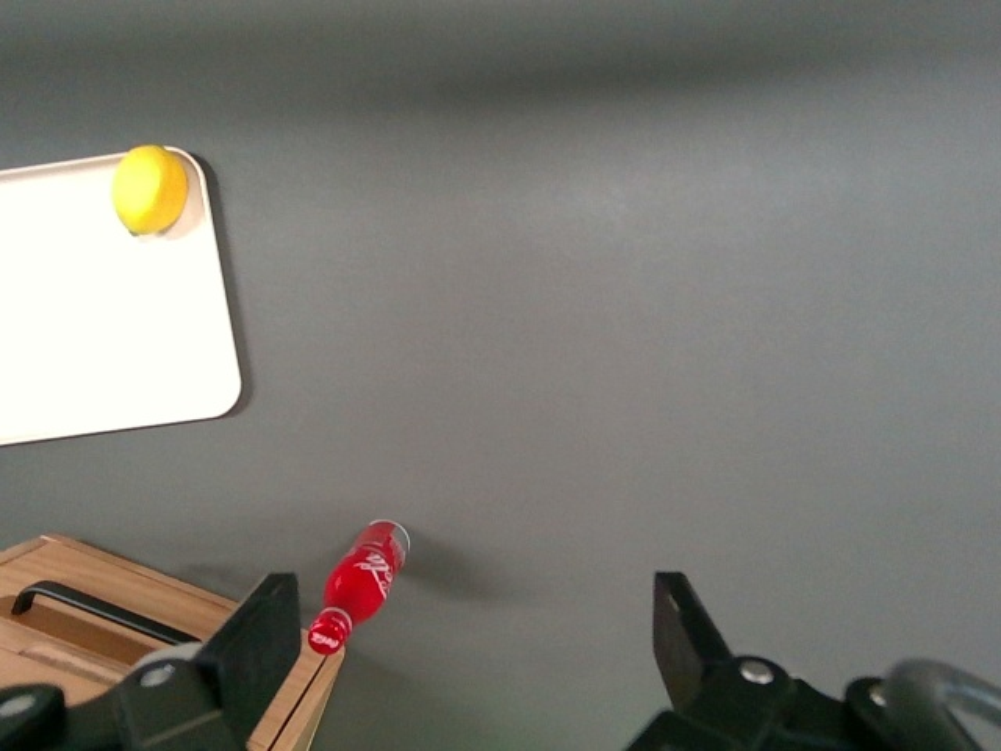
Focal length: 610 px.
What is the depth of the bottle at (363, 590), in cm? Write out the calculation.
Actual size ~ 5.2 cm
Edge pixels: (330, 574), (384, 601)
Size in the image = sqrt((384 - 330)**2 + (601 - 574)**2) = 60 px
Depth = focal length * actual size / size in the image = 610 * 5.2 / 60 = 52.9 cm
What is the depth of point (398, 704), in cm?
64.4
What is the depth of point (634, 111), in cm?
56.9
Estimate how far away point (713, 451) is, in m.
0.61
